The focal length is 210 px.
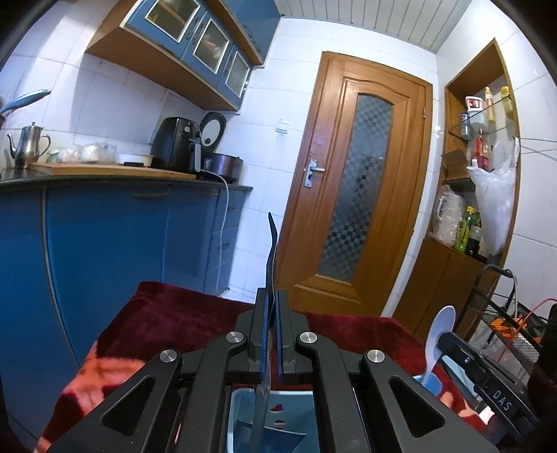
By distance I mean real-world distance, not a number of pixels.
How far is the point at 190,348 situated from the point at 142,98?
1226 mm

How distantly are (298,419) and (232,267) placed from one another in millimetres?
1474

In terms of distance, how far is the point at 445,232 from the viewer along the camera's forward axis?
0.906 meters

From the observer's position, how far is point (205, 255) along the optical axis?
110.4cm

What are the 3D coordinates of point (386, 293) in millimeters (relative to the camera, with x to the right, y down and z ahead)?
(788, 381, 1319)

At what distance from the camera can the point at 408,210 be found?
1.201m

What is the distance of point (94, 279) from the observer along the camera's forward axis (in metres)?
0.435

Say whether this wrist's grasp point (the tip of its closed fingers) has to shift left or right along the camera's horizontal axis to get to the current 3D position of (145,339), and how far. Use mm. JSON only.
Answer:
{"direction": "left", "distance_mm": 177}

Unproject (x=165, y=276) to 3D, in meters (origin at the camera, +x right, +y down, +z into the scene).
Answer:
(-0.444, 0.154, 0.791)

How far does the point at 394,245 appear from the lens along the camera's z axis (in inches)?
49.67

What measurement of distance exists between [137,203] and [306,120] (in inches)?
45.33

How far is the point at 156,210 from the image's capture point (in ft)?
2.116

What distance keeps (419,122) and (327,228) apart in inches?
40.08

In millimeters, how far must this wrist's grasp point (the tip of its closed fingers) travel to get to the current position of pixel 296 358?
60

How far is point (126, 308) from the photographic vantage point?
280mm

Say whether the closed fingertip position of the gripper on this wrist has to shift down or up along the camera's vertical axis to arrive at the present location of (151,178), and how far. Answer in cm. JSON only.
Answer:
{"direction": "up", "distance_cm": 21.9}

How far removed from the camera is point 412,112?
3.460 feet

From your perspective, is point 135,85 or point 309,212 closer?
point 135,85

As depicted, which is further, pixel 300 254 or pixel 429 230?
pixel 300 254

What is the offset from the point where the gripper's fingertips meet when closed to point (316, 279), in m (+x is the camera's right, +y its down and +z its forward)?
(0.289, 0.243, 1.287)

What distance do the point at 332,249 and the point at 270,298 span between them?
51.76 inches

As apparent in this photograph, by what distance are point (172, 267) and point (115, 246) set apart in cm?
34.3

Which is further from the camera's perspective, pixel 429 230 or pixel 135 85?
pixel 429 230

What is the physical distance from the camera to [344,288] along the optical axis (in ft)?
4.554

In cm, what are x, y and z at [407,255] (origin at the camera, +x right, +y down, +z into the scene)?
(90.0, 11.7, 125.1)

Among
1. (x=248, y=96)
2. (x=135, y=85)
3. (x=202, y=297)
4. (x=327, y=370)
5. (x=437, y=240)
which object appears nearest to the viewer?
(x=327, y=370)

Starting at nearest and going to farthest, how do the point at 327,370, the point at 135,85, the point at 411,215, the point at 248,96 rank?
1. the point at 327,370
2. the point at 135,85
3. the point at 411,215
4. the point at 248,96
